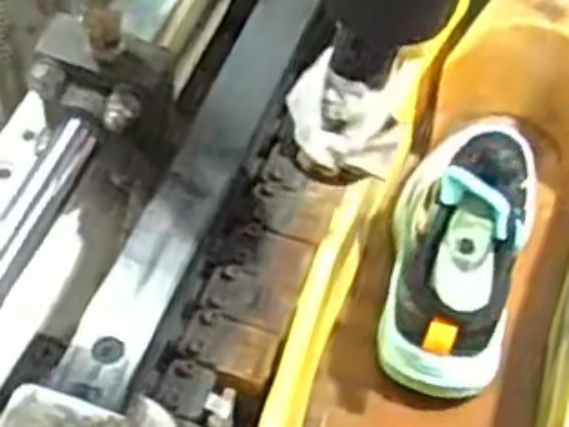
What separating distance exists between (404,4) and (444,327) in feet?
0.633

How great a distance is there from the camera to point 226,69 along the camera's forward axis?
60.1 centimetres

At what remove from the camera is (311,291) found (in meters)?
0.576

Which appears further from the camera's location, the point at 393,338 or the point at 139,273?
the point at 393,338

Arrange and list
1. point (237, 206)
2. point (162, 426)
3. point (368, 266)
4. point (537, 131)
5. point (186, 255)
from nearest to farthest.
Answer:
1. point (162, 426)
2. point (186, 255)
3. point (237, 206)
4. point (368, 266)
5. point (537, 131)

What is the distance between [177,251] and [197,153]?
0.210 feet

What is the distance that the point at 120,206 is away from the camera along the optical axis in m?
0.593

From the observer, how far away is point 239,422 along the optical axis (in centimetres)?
52.9

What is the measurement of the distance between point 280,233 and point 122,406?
147 millimetres

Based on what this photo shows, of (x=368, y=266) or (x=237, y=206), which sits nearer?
(x=237, y=206)

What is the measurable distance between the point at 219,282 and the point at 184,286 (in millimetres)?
39

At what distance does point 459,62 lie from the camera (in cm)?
68.6

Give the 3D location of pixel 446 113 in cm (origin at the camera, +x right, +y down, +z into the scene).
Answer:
(10.6, -6.6, 70.9)

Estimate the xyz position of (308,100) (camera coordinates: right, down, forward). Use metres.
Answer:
(0.010, -0.050, 0.477)

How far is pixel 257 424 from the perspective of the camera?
525 mm

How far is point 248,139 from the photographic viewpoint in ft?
1.906

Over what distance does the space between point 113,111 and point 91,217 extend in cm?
7.6

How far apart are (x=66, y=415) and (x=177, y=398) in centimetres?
7.3

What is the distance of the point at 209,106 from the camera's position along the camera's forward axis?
1.928ft

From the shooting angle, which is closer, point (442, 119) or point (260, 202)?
point (260, 202)

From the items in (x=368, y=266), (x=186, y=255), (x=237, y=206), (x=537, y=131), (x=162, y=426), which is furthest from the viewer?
(x=537, y=131)

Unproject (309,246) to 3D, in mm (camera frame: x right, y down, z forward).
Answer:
(14, 18, 587)

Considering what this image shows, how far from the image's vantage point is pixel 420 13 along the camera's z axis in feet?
1.410
